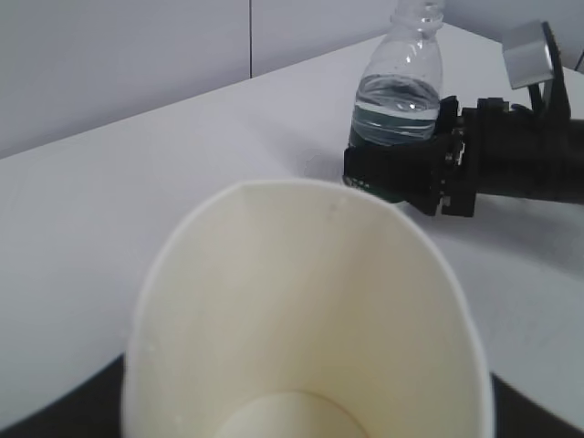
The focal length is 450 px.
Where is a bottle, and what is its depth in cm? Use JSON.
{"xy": [398, 93], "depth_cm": 29.3}
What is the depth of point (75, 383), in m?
0.25
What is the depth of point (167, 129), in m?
0.46
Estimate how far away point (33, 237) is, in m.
0.33
